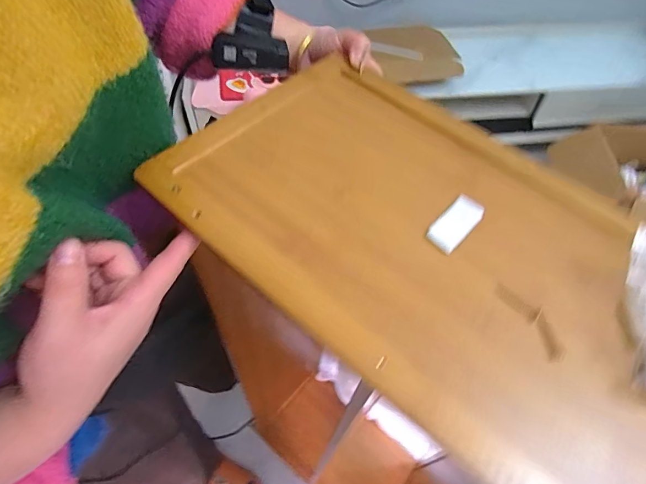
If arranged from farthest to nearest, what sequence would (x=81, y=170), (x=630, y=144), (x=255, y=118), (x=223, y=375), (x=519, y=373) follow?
(x=630, y=144) → (x=223, y=375) → (x=255, y=118) → (x=81, y=170) → (x=519, y=373)

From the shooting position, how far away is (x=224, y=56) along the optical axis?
37.5 cm

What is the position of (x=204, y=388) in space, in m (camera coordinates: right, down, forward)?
(-0.302, 0.373, 1.058)

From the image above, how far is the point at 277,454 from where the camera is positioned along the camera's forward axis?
3.489ft

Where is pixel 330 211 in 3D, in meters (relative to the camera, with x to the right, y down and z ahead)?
(0.006, -0.022, 0.286)

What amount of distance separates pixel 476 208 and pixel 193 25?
292 millimetres

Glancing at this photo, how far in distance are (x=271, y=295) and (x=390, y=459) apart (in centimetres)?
100.2

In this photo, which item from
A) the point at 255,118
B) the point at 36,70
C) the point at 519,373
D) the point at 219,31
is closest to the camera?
the point at 36,70

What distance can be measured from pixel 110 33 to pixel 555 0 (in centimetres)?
177.0

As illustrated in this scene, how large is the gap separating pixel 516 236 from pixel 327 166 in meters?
0.145

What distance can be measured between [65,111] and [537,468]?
30.2cm

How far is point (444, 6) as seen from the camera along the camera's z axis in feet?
5.069

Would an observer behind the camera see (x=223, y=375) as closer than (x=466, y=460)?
No

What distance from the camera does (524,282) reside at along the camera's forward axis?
0.844 ft

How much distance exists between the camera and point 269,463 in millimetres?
1064

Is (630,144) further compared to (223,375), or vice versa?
(630,144)

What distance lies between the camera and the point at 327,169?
12.01 inches

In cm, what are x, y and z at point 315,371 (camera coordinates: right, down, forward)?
(-2.0, 35.9, 113.5)

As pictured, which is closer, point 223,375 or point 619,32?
point 223,375

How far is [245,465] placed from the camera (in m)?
1.068

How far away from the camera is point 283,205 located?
0.937 ft

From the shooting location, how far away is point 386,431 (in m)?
1.092
